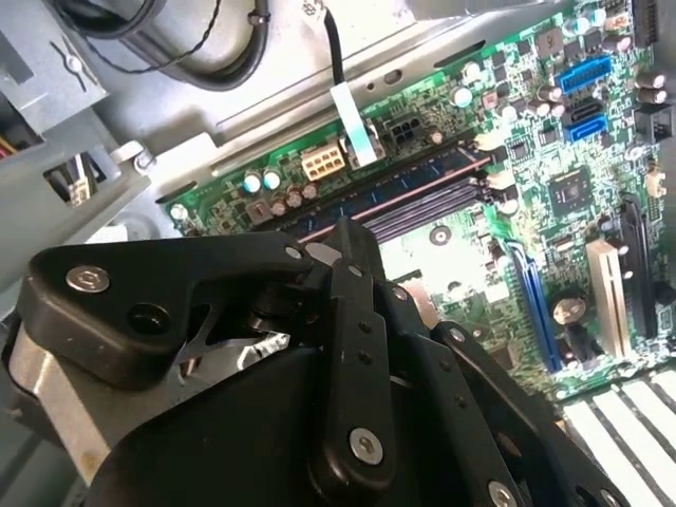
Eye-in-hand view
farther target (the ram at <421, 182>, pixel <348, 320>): ram at <421, 182>
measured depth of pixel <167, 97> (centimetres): 20.2
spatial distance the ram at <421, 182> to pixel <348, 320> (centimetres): 10.8
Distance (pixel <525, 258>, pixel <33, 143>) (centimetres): 24.6
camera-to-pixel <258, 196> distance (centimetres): 21.2
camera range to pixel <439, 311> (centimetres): 25.4
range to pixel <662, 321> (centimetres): 26.9
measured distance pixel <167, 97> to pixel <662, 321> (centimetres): 32.5
